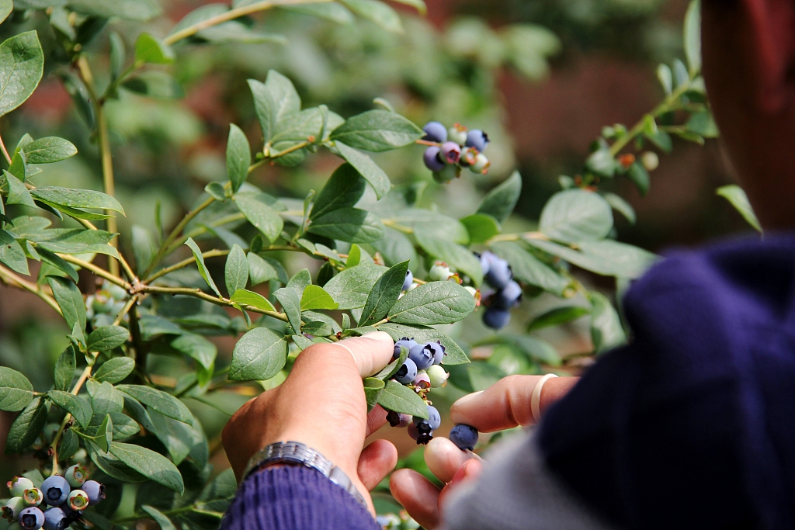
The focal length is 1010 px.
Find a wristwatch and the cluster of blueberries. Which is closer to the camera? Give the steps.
Wristwatch: pixel (302, 459), depth ≈ 45.3 cm
Cluster of blueberries: pixel (421, 382), depth ≈ 51.2 cm
Compare the depths: 45.3 < 51.2
Answer: wristwatch
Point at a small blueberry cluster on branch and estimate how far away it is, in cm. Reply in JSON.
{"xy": [454, 151], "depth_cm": 61.6}
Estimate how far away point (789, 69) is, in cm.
41.8
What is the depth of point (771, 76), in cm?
41.8
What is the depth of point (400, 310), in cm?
51.8
